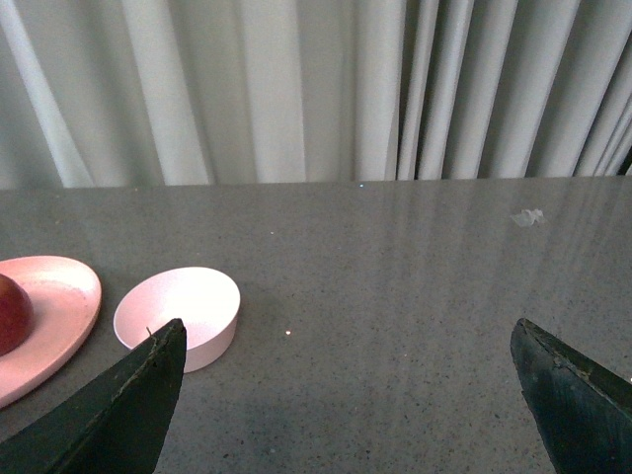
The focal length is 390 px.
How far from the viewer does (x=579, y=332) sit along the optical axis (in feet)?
1.341

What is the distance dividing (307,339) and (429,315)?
13.7cm

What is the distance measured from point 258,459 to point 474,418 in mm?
181

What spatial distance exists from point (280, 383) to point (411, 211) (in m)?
0.377

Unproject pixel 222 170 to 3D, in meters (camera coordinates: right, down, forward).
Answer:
(-0.174, -0.133, 0.733)

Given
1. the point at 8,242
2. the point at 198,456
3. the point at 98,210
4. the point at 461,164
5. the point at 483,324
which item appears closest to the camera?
the point at 198,456

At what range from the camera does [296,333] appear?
0.410 metres

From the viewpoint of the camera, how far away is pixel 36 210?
642 mm

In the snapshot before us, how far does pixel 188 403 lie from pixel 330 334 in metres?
0.150

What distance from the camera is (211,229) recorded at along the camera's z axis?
0.588 metres

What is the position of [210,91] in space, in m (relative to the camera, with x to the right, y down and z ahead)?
(-0.175, -0.249, 0.649)

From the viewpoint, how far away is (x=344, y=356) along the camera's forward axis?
383 millimetres

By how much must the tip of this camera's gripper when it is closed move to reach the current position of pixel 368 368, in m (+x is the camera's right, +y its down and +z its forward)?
(0.042, 0.098, 0.272)

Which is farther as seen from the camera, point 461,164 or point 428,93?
point 461,164

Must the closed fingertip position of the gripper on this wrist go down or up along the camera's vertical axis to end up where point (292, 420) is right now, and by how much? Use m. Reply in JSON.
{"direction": "down", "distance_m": 0.127}

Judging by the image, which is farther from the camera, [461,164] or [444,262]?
[461,164]

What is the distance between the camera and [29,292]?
458mm

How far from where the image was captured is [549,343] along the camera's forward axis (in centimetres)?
8.8

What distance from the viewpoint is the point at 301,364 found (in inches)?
14.78

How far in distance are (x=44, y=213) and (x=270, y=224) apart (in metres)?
0.372

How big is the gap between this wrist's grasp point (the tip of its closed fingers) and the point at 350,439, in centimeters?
25.3

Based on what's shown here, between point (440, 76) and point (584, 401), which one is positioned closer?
point (584, 401)

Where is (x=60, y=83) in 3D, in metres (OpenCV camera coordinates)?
(-0.397, -0.246, 0.605)

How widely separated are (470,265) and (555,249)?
13.6 centimetres

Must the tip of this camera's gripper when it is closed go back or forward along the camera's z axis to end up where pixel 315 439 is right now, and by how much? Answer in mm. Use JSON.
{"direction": "forward", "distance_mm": 214}

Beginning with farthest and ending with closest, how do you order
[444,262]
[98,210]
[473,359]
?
[98,210], [444,262], [473,359]

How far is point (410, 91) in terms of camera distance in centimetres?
62.0
